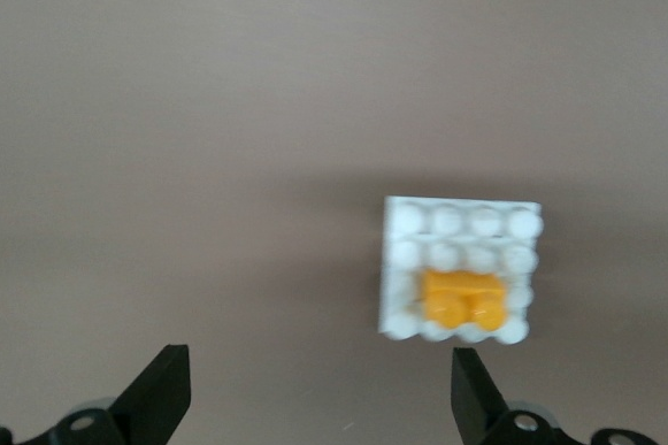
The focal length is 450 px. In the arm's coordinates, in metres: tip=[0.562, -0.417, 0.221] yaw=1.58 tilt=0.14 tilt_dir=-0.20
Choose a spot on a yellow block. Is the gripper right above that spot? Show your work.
Yellow block: pixel (458, 298)
Where the gripper would land: (346, 200)
Gap right in the picture: about 0.086 m
Gap up in the picture: about -0.065 m
Picture right, in the arm's axes = (cos(yaw), sin(yaw)) = (cos(1.58), sin(1.58)) = (-0.009, 1.000)
Picture up, in the arm's axes = (-sin(yaw), cos(yaw)) = (-1.000, -0.009)
Move = gap right * picture right + gap up * picture up = 0.086 * (-0.009, 1.000) + (-0.065) * (-1.000, -0.009) = (0.064, 0.087) m
New position = tip + move = (0.562, -0.417) + (0.064, 0.087) = (0.626, -0.330) m
Length of the move = sqrt(0.064^2 + 0.087^2) = 0.108 m
Lined up (within 0.02 m)? 0.108 >= 0.02, so no
